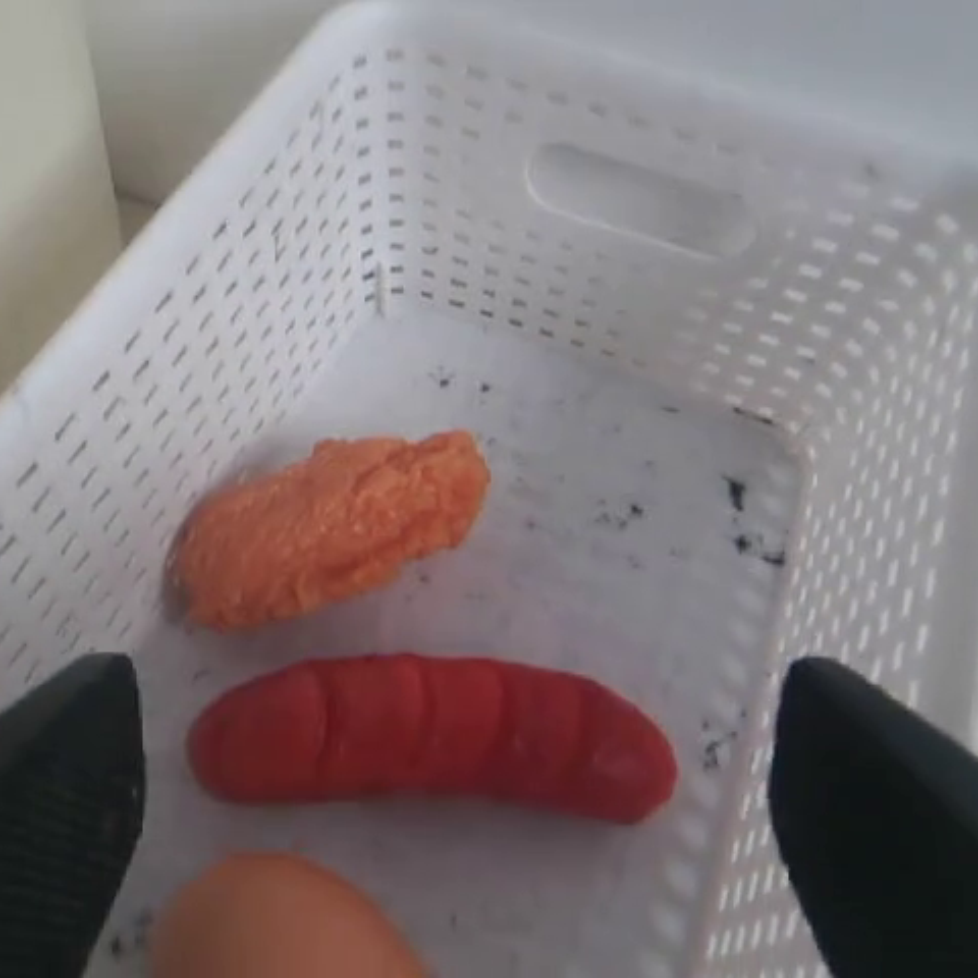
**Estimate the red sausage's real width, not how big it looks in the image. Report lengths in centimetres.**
2.6

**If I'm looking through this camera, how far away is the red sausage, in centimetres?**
18.7

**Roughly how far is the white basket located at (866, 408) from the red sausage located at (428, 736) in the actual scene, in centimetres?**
12.3

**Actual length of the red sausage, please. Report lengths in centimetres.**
9.3

